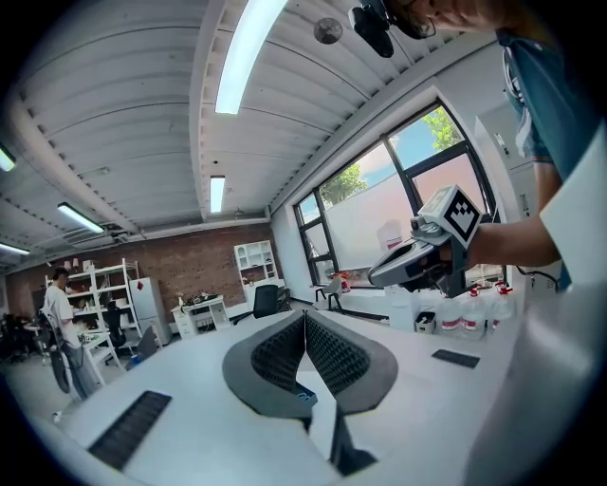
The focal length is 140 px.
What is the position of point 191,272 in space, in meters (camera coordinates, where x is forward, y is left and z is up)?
(3.222, 3.025, -0.865)

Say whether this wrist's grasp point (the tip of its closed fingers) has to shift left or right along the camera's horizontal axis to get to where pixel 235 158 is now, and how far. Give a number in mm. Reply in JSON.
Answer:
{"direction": "left", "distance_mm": 1107}

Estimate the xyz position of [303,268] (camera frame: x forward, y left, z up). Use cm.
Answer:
(385.3, 0.1, -74.8)

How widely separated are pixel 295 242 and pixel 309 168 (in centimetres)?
193.4

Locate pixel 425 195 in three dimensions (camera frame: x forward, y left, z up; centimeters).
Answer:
(158.4, -167.4, 63.1)

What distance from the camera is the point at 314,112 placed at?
5.057 feet

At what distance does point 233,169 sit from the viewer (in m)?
2.249

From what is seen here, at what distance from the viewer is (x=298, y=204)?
13.069ft

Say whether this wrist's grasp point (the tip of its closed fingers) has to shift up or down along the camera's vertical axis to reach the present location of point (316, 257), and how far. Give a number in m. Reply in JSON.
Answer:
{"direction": "down", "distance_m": 0.390}

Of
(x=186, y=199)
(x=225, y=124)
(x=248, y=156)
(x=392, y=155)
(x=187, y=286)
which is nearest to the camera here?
(x=225, y=124)

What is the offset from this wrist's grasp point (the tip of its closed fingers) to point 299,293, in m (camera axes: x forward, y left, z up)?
(4.079, 0.153, -1.557)

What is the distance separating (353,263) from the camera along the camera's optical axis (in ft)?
9.335

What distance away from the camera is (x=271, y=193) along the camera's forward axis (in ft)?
11.942

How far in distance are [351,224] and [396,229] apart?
122.3 centimetres

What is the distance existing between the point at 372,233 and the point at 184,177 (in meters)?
3.409

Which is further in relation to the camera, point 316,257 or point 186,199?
point 316,257

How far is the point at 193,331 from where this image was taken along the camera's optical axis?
2.529 meters

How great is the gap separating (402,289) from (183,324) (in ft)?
13.905

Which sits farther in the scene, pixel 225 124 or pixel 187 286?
pixel 187 286

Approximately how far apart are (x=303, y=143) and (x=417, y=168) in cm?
179.1

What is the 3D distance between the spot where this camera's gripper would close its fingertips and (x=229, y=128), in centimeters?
219.5

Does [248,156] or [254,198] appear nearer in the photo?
[248,156]

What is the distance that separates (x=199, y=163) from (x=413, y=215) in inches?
121.86

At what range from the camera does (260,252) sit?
4.194 meters

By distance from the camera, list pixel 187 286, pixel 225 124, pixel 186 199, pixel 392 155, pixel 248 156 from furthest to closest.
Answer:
pixel 187 286
pixel 186 199
pixel 248 156
pixel 392 155
pixel 225 124

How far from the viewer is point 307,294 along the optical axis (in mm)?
3844

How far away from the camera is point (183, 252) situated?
3205 millimetres
